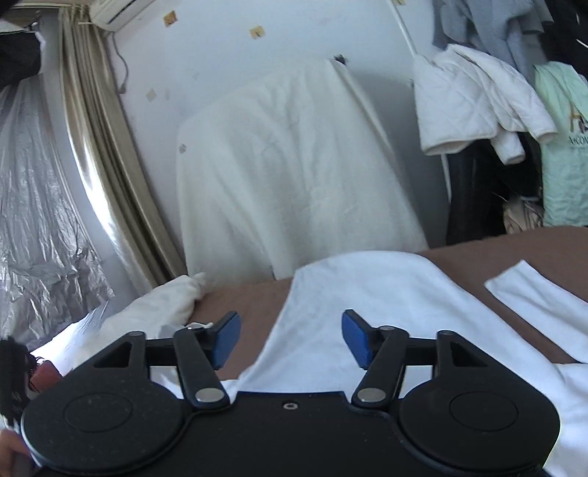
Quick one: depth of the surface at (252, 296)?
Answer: 669 mm
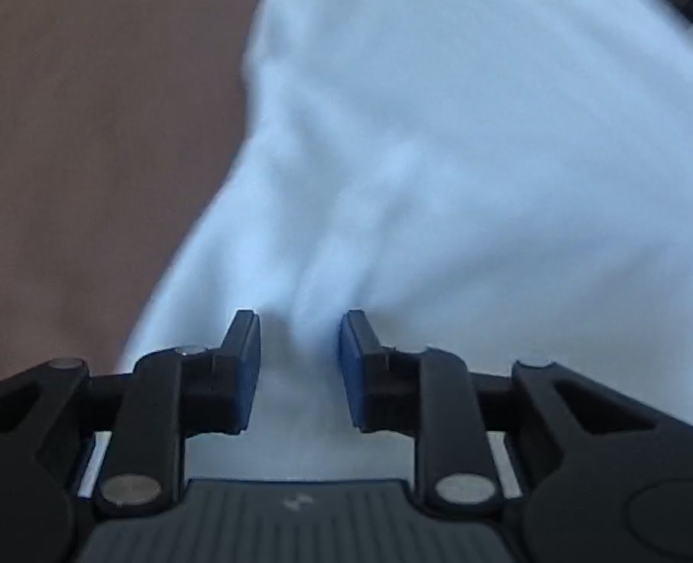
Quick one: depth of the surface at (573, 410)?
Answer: 91 mm
